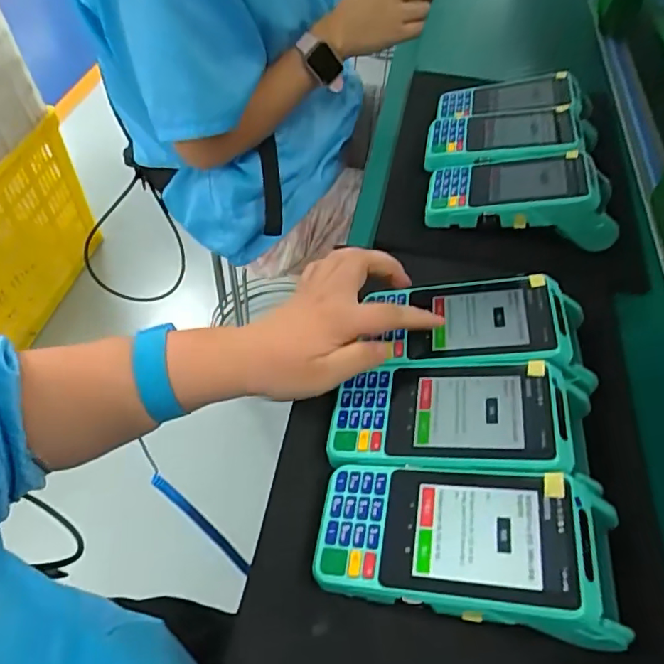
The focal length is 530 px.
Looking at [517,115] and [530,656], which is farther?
[517,115]

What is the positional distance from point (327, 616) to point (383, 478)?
0.083m

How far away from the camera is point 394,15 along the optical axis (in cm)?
59.7

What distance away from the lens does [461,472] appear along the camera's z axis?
315mm

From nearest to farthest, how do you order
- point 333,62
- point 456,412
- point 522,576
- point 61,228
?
point 522,576 → point 456,412 → point 333,62 → point 61,228

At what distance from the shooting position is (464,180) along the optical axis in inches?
20.40

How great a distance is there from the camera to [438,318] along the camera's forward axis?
37.3 cm

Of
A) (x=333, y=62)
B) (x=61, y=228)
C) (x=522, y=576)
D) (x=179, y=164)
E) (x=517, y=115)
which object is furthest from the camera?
(x=61, y=228)

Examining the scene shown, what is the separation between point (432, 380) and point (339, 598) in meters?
0.147

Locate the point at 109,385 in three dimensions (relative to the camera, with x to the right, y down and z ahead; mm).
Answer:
(-150, 36, 357)

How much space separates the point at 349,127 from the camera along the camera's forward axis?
2.580 ft

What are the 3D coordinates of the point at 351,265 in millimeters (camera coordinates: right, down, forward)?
(14, -46, 368)

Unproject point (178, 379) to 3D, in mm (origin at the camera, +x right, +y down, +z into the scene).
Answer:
(-104, 32, 360)

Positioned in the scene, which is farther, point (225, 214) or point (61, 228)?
point (61, 228)

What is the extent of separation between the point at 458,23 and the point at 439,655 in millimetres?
1085

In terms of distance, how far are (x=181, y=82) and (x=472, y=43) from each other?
730 millimetres

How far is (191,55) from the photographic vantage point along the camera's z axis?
0.544 meters

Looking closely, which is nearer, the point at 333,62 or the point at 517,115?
the point at 517,115

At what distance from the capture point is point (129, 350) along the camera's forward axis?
35.7 cm

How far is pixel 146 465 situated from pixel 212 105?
0.380m

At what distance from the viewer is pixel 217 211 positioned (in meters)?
0.740

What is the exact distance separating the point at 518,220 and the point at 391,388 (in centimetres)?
22.0

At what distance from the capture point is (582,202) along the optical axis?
0.452m
